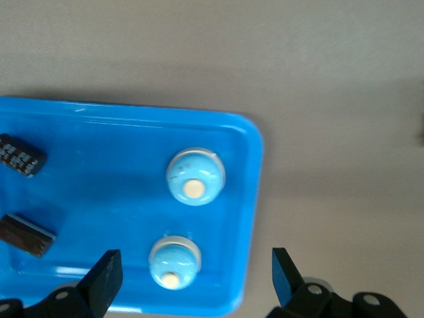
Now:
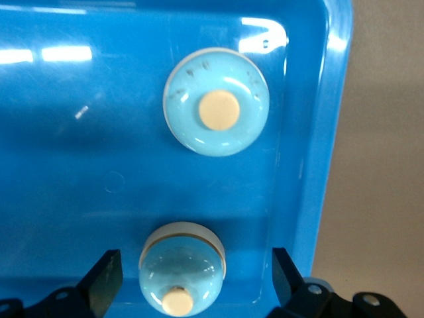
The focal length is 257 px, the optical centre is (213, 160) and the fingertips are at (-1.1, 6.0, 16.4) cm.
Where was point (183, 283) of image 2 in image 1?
[173, 271]
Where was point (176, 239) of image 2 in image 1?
[170, 246]
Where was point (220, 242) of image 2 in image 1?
[197, 247]
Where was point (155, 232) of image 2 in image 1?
[158, 240]
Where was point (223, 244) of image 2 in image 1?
[199, 249]
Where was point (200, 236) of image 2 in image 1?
[184, 244]
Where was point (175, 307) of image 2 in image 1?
[169, 284]
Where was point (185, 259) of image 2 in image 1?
[175, 257]
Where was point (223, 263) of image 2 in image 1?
[197, 260]
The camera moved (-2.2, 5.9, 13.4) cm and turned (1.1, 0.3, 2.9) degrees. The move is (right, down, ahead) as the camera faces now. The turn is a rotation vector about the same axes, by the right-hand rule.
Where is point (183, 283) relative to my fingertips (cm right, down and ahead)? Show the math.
Same point in image 1: (173, 271)
Lens distortion: small
Corrected for the turn = (173, 271) rotated by (-1.1, -0.3, -2.9) degrees = (177, 279)
Shift in x = 177 − 183 = -6 px, too small to triangulate
Depth by eye ≈ 16.2 cm
Right of the camera = (x − centre x) × depth / focal length = (183 − 213) × 16.2 / 257 = -1.9 cm
Down from the camera = (y − centre y) × depth / focal length = (283 − 160) × 16.2 / 257 = 7.8 cm
From the fingertips = (right, down, depth) − fingertips = (-1.9, 7.8, 16.2) − (-1.1, 6.0, 16.4) = (-0.8, 1.8, -0.2) cm
Would the fingertips close on that exact spot? no
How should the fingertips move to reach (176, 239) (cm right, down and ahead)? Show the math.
Same point in image 1: (170, 246)
Lens distortion: small
Corrected for the turn = (170, 246) rotated by (-1.1, -0.3, -2.9) degrees = (173, 254)
Shift in y = 254 − 239 = 15 px
Pixels from centre = 254 − 160 = 94 px
Depth = (focal length × move down − pixels from centre × move ahead) / shift = (257 × 5.9 − 94 × 13.4) / 15 = (1516.3 − 1259.6) / 15 = 256.7 / 15 = 17.1 cm
Right of the camera = (x − centre x) × depth / focal length = (176 − 213) × 17.1 / 257 = -2.5 cm
Down from the camera = (y − centre y) × depth / focal length = (239 − 160) × 17.1 / 257 = 5.3 cm
From the fingertips = (right, down, depth) − fingertips = (-2.5, 5.3, 17.1) − (-1.1, 6.0, 16.4) = (-1.4, -0.7, 0.7) cm
Would the fingertips close on that exact spot? maybe
